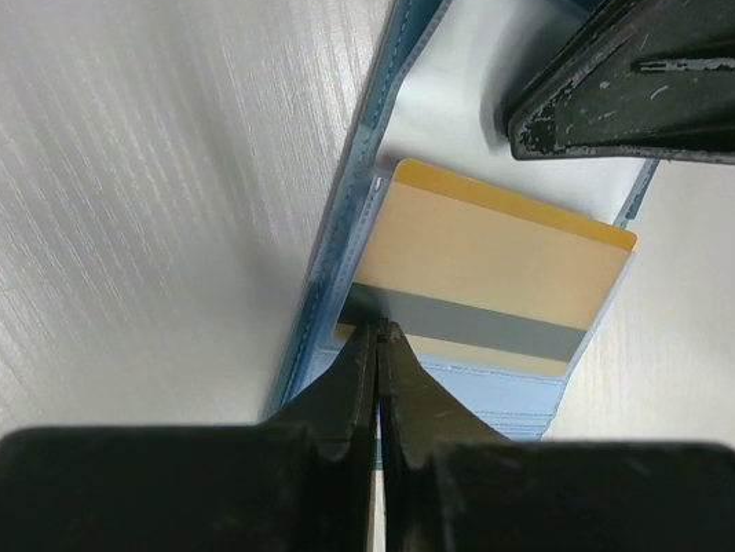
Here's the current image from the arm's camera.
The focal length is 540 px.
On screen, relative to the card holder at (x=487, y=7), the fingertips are lower.
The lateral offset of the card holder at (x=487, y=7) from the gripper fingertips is 3 cm to the right.
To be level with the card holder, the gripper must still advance 6 cm.
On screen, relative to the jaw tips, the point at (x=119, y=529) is lower.
